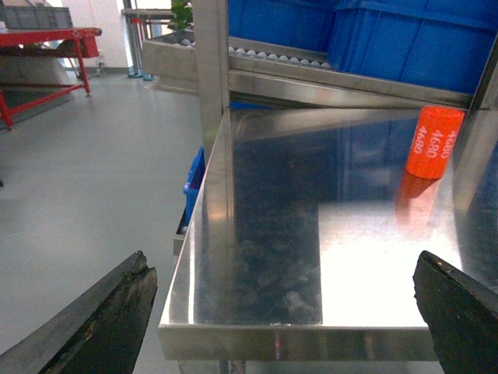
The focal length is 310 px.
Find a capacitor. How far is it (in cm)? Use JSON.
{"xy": [433, 142], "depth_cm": 38.5}
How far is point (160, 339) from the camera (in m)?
0.22
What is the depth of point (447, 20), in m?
0.69
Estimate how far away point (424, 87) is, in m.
0.73
